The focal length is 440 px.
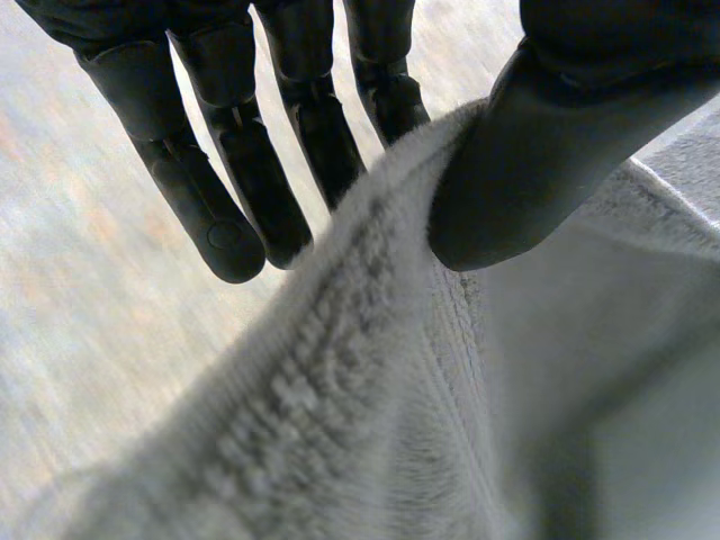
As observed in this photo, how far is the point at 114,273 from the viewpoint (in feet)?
1.701

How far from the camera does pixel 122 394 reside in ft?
1.659

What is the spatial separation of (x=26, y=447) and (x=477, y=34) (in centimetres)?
87.0

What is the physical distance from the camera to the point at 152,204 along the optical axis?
543 mm

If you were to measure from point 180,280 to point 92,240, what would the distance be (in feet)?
0.355

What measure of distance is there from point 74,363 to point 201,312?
0.146m

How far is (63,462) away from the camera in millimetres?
478

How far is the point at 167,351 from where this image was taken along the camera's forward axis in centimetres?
52.8

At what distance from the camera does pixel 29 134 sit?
50.6 centimetres

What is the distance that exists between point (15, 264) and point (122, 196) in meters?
0.135

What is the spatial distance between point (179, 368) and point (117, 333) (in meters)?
0.081

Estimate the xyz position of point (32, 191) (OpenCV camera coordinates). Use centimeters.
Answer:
(-37.6, -9.4, 50.0)

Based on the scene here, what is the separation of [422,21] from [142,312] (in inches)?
24.34

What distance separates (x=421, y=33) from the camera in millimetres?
718

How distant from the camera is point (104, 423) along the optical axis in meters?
0.496

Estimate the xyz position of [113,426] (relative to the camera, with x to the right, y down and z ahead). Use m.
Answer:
(-0.282, 0.175, 0.498)

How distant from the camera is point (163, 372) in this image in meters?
0.524

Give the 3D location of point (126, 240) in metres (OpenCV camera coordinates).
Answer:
(-0.282, -0.040, 0.528)
